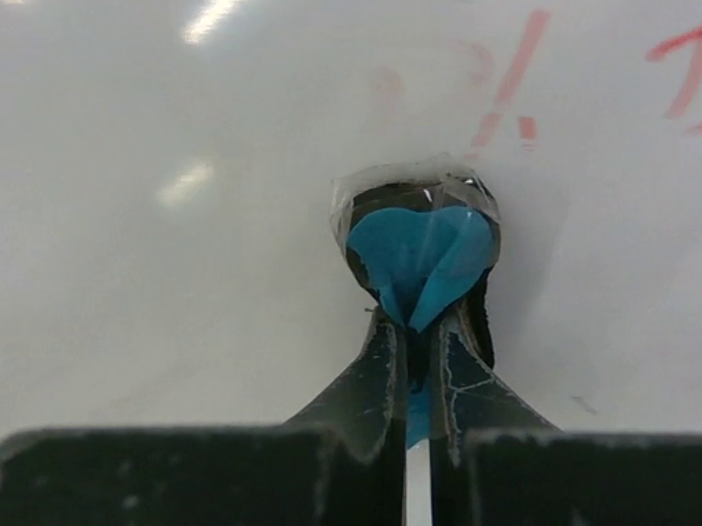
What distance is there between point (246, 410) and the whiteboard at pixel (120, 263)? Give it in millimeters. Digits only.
62

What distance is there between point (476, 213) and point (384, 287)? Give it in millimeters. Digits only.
25

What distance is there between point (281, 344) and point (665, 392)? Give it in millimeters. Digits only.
128

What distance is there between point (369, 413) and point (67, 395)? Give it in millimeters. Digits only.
164

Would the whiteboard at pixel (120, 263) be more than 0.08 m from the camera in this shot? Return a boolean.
true

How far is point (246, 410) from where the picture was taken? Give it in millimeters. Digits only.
206

